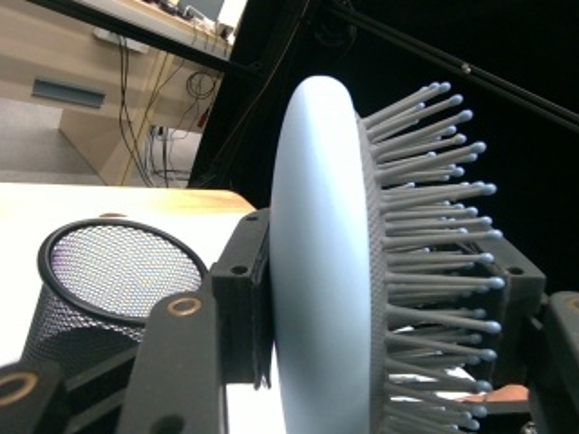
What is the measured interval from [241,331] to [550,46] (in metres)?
1.23

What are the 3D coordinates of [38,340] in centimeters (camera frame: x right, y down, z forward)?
(-12.9, 6.4, 21.0)

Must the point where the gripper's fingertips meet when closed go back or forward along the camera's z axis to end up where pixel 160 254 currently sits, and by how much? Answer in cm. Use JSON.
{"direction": "forward", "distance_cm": 14.7}

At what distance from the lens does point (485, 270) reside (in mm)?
81

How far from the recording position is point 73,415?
65mm

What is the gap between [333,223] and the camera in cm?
7.0

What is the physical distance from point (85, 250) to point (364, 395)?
20.8cm

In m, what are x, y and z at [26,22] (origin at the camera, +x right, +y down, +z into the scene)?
(-0.736, -0.547, 1.143)

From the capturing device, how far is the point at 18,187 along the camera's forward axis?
0.43 meters

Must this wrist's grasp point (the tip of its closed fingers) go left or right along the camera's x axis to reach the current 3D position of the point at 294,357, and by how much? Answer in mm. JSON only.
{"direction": "left", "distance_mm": 17}

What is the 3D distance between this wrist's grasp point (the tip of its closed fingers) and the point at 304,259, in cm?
4.3

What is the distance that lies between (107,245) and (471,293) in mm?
219

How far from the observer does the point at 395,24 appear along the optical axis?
1.26 meters

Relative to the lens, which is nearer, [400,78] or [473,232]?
[473,232]

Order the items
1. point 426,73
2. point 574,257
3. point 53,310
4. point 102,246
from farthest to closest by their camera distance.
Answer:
1. point 426,73
2. point 574,257
3. point 102,246
4. point 53,310

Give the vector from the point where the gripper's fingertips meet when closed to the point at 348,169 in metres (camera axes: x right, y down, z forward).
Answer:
(-0.007, -0.015, -0.038)

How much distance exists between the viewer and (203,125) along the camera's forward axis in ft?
5.77

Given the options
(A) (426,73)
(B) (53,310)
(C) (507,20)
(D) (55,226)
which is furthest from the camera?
(A) (426,73)

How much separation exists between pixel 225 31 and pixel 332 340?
1757 mm

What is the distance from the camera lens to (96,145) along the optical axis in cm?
171.4

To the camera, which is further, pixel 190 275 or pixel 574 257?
pixel 574 257

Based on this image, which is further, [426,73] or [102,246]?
[426,73]

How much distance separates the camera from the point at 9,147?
1.59 metres

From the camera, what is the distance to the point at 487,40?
1077 millimetres

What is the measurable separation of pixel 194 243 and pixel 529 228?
96.6 centimetres

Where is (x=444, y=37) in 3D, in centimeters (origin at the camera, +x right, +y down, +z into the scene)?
(47.3, -55.0, 115.8)

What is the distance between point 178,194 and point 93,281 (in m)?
0.35
